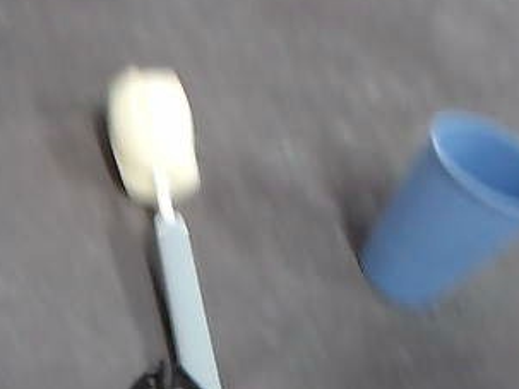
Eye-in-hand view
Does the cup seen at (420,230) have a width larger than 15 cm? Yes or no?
No
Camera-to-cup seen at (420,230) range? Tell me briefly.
45.9 cm.
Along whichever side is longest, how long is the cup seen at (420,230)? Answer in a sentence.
It's about 12.1 cm long.
